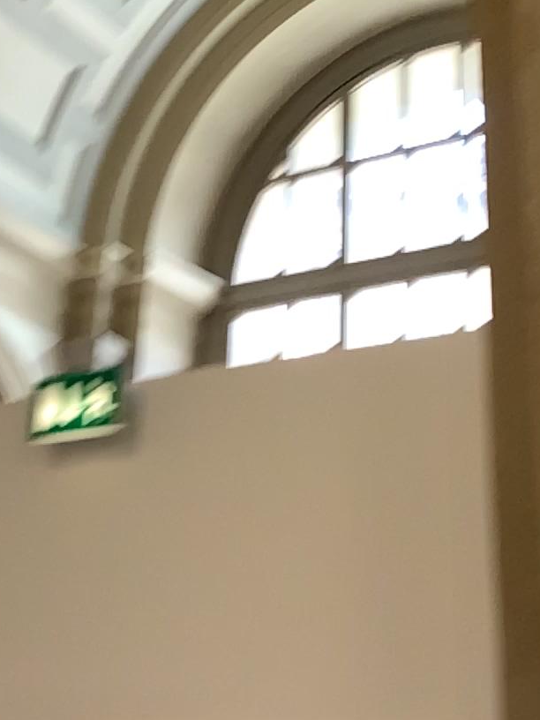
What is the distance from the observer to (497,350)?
3.23 metres

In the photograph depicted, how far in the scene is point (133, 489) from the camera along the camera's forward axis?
4.62 metres

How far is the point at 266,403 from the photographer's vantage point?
4.46 meters

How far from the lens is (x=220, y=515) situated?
174 inches

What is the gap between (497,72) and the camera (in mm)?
3422

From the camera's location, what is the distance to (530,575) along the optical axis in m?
2.99

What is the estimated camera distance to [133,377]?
4.78 meters

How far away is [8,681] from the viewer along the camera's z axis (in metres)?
4.65

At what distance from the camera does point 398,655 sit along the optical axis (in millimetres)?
3991
